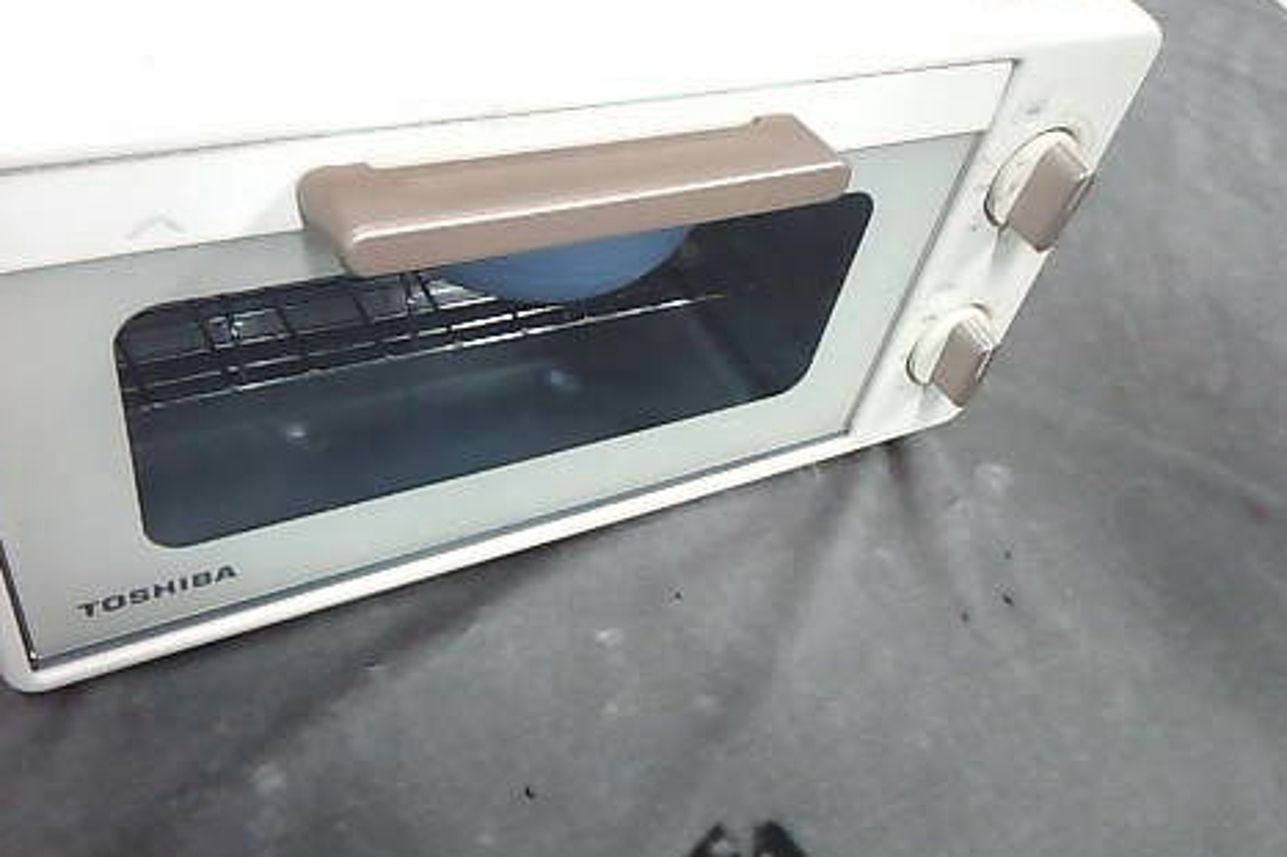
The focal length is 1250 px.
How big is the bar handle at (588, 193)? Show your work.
Real size ≈ 13.7 cm
Edge pixels: (306, 225), (846, 164)
Size in pixels = √((846 - 306)² + (225 - 164)²) = 543 px
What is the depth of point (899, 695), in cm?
47.2
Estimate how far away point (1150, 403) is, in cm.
63.2
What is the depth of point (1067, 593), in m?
0.530
